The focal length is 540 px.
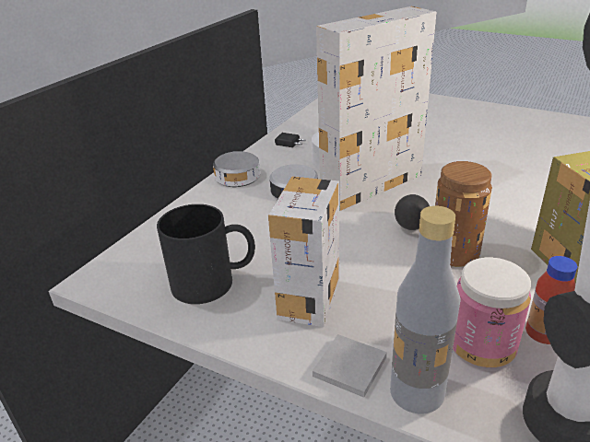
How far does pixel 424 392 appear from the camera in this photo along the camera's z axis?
1.795ft

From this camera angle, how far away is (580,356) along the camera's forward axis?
45.1 centimetres

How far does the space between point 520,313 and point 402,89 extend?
442 mm

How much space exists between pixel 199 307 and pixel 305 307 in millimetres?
150

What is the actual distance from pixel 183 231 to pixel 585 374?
519 mm

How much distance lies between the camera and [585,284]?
1.458ft

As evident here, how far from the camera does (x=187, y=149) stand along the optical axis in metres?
1.37

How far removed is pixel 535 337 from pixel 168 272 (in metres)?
0.47

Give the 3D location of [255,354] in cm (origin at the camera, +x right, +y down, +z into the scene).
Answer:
(-4.6, 16.0, 64.9)

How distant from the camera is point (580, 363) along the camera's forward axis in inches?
17.79

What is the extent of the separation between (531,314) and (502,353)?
7.8cm

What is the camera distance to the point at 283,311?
685 mm

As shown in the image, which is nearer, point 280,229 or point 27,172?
point 280,229

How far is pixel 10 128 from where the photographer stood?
0.95 metres

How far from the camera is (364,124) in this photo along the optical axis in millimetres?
854

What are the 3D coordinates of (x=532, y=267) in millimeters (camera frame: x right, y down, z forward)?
(341, 67, 759)

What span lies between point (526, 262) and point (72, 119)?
850mm

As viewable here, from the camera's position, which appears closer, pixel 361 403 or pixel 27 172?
pixel 361 403

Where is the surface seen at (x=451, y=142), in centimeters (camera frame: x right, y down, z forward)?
(32.7, -16.5, 111.5)

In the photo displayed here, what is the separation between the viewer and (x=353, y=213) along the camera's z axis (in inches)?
35.50
